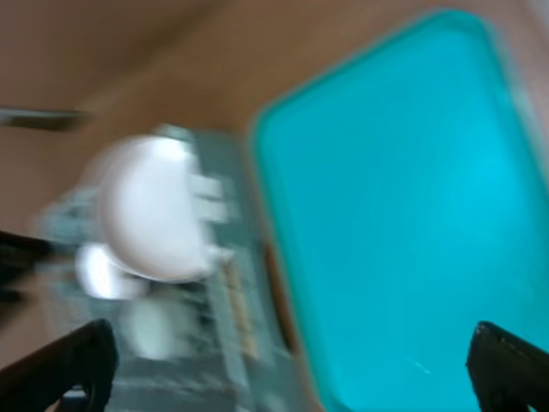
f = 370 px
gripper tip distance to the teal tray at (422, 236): 0.336 metres
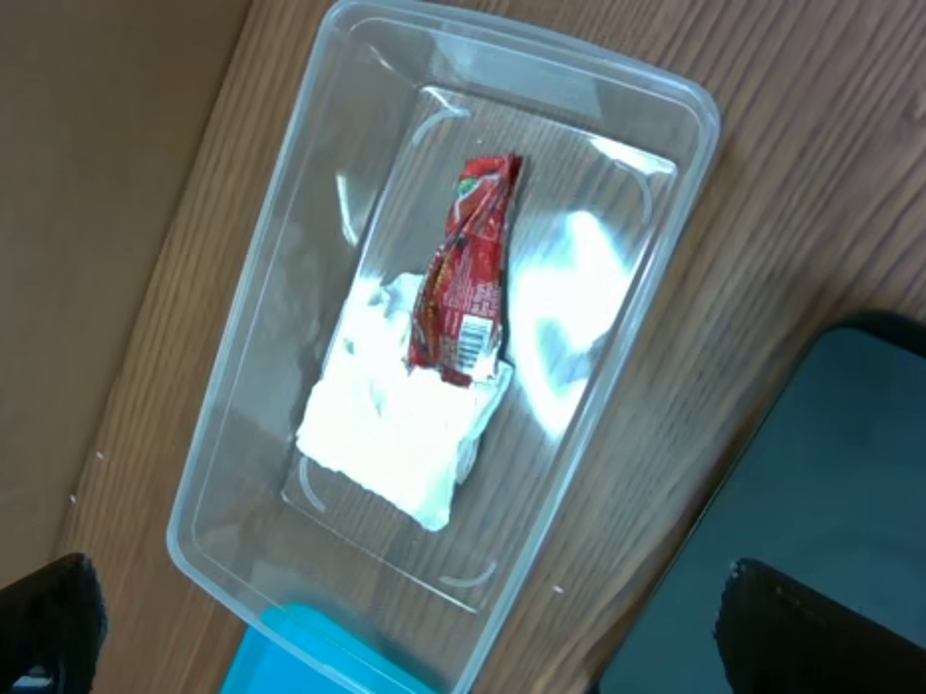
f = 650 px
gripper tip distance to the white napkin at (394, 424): 0.294 metres
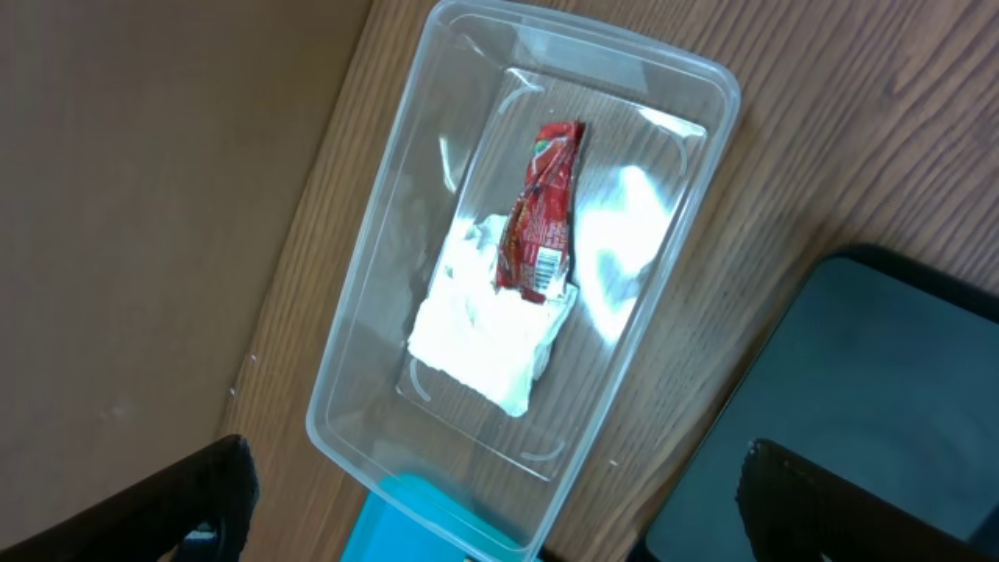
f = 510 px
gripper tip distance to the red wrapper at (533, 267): 0.267 metres
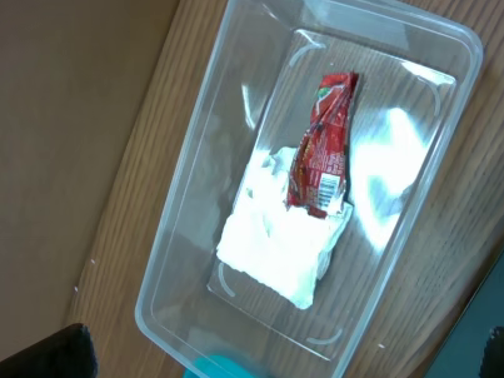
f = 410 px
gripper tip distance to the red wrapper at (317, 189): 0.265 metres
